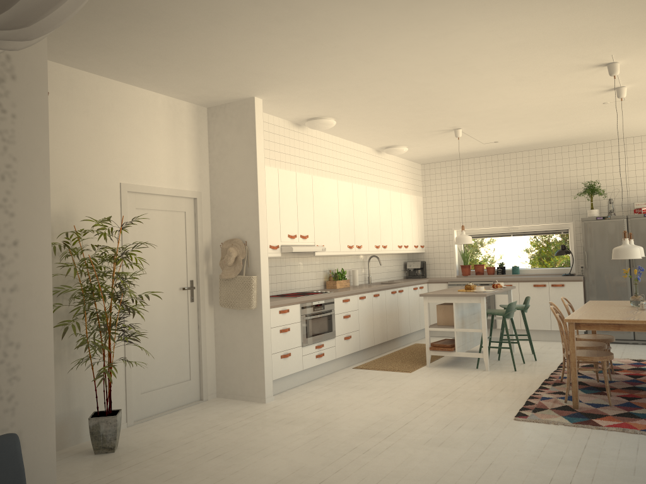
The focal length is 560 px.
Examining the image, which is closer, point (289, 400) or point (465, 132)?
point (289, 400)

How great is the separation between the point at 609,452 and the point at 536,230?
5.67 m

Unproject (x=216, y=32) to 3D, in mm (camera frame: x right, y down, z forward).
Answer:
(-725, -1402, 3815)

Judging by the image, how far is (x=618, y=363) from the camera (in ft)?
20.8

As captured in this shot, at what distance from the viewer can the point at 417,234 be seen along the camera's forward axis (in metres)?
9.40

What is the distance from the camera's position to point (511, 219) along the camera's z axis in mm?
8903

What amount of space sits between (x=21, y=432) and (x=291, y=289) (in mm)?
4685

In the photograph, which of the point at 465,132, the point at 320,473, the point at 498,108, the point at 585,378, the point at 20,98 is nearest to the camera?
the point at 20,98

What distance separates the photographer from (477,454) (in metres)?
3.67

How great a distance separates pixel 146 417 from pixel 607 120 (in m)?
6.23

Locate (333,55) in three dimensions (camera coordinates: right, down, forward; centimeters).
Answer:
(8, -141, 434)

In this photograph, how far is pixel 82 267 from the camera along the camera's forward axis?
12.0 feet

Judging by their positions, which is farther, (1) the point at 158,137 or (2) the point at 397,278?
(2) the point at 397,278

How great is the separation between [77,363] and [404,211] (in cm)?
585

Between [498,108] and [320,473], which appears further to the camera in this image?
[498,108]

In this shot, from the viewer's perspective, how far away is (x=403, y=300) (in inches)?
322

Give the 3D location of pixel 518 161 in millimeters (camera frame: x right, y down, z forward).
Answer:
(3101, -1218, 8855)

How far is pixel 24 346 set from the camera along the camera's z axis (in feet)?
7.07

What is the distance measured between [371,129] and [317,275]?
1.98 meters

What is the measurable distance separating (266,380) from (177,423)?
36.0 inches

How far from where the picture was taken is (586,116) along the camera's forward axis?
22.0 feet

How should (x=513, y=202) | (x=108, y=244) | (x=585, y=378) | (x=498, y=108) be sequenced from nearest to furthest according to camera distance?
(x=108, y=244)
(x=585, y=378)
(x=498, y=108)
(x=513, y=202)

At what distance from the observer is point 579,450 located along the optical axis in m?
3.68
